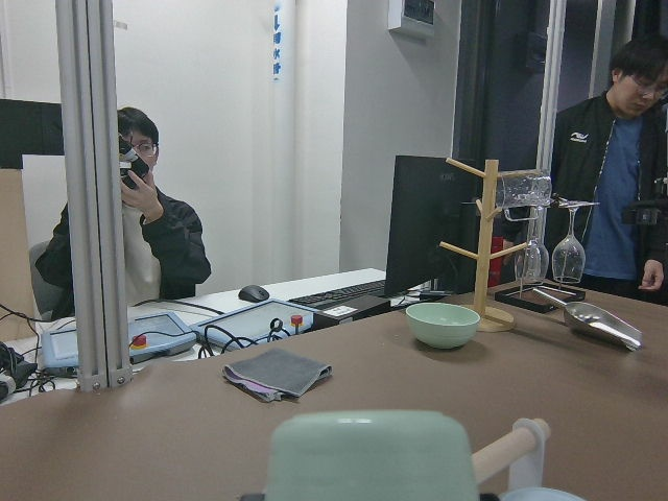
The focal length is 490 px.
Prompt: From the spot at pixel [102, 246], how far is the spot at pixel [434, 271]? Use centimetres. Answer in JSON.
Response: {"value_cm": 85.3}

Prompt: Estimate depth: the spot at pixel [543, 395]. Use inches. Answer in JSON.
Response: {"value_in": 27.9}

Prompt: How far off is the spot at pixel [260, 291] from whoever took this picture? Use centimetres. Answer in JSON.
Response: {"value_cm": 150.7}

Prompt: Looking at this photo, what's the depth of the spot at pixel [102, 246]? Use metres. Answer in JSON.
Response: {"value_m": 0.659}

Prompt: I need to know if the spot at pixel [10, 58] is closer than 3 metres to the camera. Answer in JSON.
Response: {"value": true}

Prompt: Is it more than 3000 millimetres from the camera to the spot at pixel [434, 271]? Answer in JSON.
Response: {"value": false}

